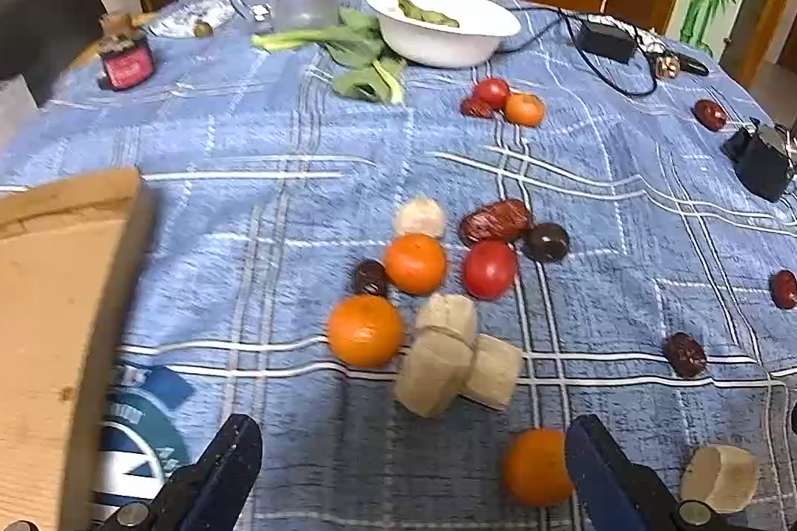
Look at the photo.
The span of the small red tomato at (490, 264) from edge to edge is 2.8cm.
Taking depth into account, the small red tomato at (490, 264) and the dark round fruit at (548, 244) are 4.6cm apart.
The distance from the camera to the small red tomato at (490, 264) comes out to 23.1cm.
